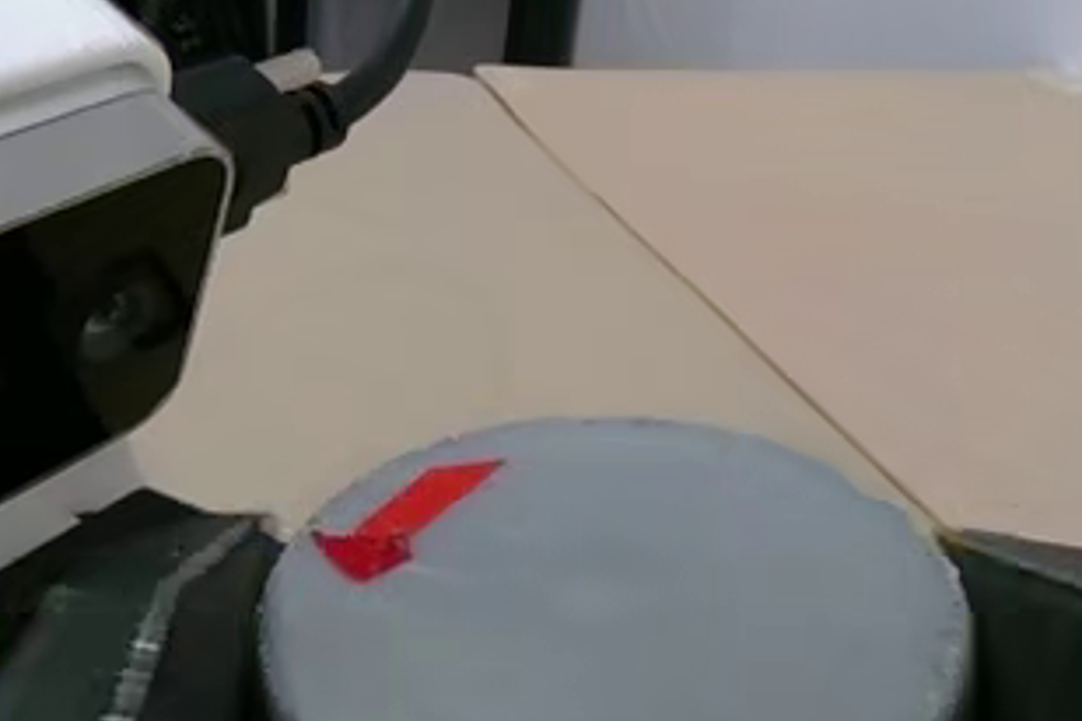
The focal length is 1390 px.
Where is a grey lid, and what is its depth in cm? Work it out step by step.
Position in the image: (611, 621)
Endpoints: (267, 684), (961, 684)
Apparent size = 961 − 267 = 694 px
Physical size ≈ 4.2 cm
Depth = focal length × physical size ÷ apparent size = 1390 × 4.2 ÷ 694 = 8.4 cm
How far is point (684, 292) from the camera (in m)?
0.506
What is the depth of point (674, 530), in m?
0.097
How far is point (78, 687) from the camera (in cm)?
7.1
